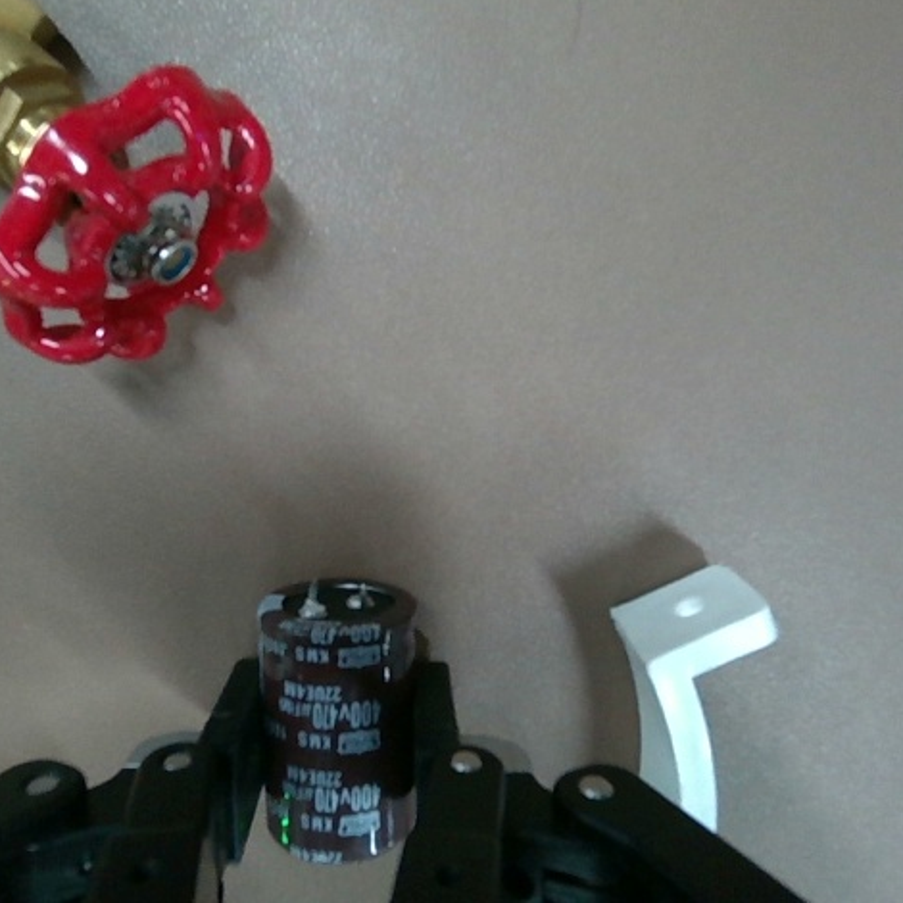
1. Which way must the dark maroon electrolytic capacitor move to reach the red-handled brass valve, left or right? Format: JSON
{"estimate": "left"}
2. Considering only width, is the dark maroon electrolytic capacitor narrow enough to pass between fingers opened to 3 in? Format: JSON
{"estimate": true}
3. If the red-handled brass valve is your reference, is the dark maroon electrolytic capacitor up or down in this image? Format: JSON
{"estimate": "down"}
